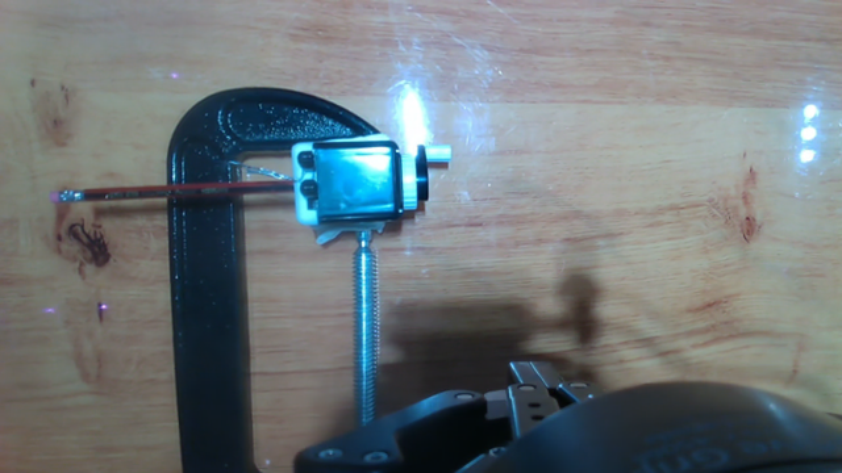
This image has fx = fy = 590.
nearer item, the pencil sharpener seen at [361, 181] vs the black C-clamp seen at [246, 120]: The pencil sharpener
the pencil sharpener seen at [361, 181] real-world length: 8 centimetres
true width of the pencil sharpener seen at [361, 181]: 5 centimetres
